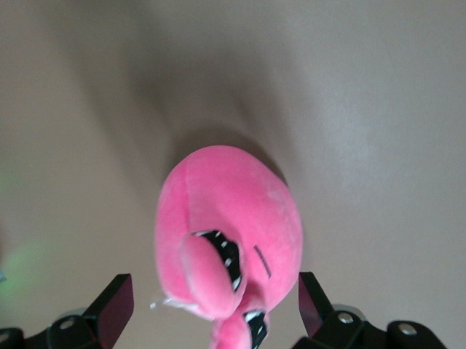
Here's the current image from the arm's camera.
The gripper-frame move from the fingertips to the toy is 0.007 metres right, 0.007 metres up and 0.063 metres forward.
